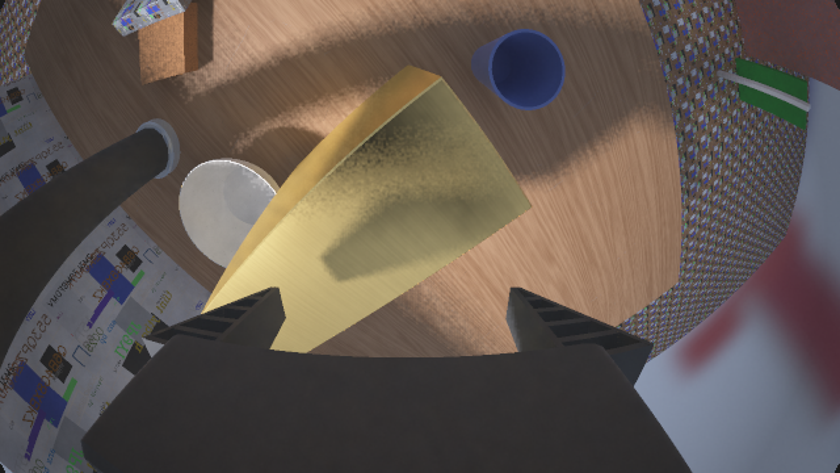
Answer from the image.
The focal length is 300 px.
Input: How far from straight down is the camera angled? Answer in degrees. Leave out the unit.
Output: 34
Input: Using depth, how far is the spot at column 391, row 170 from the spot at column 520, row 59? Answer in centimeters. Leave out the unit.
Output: 27.5
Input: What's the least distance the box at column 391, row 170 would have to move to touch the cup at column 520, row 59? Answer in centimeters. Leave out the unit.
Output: 4.3
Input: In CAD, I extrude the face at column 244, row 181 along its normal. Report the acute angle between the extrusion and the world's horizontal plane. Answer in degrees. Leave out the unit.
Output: 90
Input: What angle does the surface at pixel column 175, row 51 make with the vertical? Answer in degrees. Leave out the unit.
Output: 90
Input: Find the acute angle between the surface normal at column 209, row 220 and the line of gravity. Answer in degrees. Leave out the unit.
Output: 61
